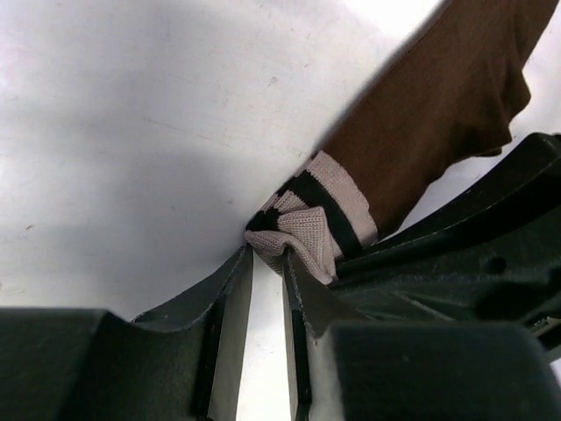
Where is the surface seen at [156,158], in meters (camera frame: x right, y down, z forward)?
(-0.040, -0.018, 0.112)

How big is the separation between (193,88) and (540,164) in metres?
0.14

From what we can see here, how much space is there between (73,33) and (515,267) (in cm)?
16.1

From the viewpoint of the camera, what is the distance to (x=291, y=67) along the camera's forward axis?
123 mm

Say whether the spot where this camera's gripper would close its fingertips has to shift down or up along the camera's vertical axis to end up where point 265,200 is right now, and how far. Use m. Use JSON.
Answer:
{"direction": "up", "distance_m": 0.023}

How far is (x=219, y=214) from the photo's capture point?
135 mm

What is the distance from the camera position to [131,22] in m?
0.09

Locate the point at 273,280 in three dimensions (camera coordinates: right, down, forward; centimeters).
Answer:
(-0.3, 3.4, 17.1)

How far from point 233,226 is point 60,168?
2.56 inches

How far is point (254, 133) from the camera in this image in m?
0.13

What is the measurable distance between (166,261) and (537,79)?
0.845 feet

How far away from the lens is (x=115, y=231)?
115mm

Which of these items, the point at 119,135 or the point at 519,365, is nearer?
the point at 519,365

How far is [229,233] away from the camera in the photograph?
0.14 m

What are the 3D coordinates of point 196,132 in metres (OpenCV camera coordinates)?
(-0.028, -0.027, 0.115)

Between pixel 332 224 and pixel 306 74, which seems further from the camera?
pixel 332 224

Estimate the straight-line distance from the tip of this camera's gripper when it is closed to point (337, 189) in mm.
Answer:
44

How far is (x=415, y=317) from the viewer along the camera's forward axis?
0.16m

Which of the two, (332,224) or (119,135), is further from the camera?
(332,224)

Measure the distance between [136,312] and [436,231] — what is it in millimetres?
131

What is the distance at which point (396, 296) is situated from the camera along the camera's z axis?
0.16m

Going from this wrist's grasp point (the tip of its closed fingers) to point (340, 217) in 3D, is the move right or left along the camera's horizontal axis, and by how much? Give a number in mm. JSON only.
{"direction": "right", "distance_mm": 35}

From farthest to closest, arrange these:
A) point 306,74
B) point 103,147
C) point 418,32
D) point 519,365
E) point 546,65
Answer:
point 546,65, point 418,32, point 306,74, point 103,147, point 519,365

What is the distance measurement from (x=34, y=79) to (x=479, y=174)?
25.6cm

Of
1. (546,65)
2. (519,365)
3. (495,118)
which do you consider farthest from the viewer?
(546,65)

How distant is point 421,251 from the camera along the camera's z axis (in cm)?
15.8

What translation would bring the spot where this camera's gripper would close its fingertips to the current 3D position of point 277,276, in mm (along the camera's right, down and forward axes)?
(5, 14, 22)
